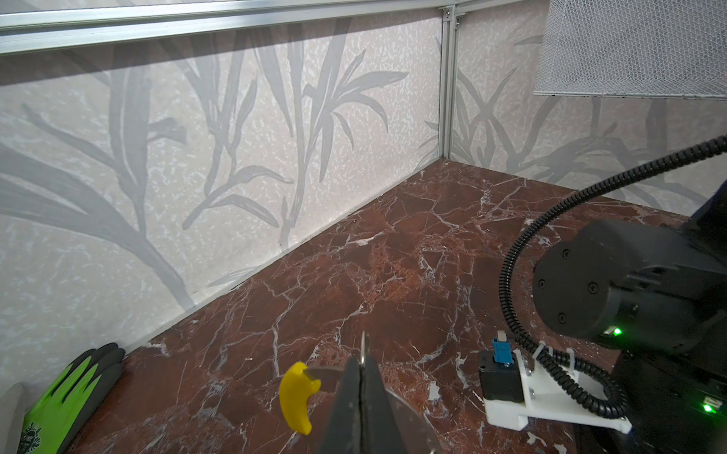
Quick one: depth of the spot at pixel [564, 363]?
Looks like 19.6cm.

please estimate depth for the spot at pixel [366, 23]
It's 54.3cm away.

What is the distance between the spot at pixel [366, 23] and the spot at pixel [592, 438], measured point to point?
Just about 67.4cm.

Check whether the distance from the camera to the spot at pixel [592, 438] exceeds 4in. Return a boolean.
true

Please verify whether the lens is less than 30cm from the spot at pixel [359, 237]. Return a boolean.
false

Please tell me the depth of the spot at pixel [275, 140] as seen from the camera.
Maybe 49.6cm.

